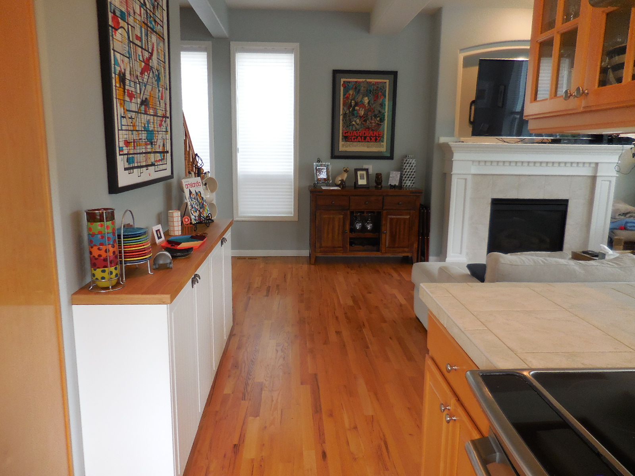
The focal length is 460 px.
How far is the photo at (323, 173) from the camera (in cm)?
588.3
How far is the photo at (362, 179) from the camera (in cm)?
590.3
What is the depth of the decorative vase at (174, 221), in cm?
297.3
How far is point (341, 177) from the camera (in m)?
5.851
